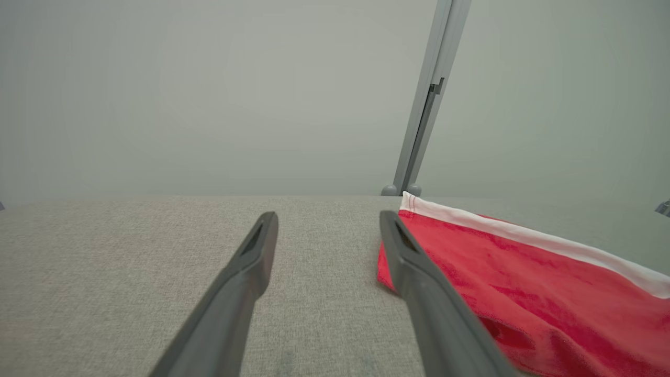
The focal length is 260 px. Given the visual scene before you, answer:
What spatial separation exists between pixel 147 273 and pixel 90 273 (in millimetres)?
47

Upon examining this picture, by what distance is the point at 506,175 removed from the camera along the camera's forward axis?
71.5cm

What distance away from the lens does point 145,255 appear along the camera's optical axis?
0.22 m

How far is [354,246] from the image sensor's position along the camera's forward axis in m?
0.26

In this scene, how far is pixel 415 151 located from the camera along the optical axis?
2.141 ft

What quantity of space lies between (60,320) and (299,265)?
169 millimetres

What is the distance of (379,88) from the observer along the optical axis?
54.7 centimetres

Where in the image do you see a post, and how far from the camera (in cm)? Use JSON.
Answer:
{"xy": [427, 104], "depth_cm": 59.4}

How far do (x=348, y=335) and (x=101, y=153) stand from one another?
0.65 meters

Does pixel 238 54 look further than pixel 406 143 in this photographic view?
No

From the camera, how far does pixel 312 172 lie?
0.63 metres

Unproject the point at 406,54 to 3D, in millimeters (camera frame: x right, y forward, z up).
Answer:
(143, 519, 295)

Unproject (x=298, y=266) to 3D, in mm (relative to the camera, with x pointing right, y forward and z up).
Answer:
(-33, 226, -59)

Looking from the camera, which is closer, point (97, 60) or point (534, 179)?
point (97, 60)

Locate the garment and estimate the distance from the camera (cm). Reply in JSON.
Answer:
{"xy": [523, 292], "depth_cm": 19.4}

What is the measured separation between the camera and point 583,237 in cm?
31.5

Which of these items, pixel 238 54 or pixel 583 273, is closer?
pixel 583 273

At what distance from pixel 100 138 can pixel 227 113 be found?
271 millimetres

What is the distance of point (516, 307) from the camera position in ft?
0.57
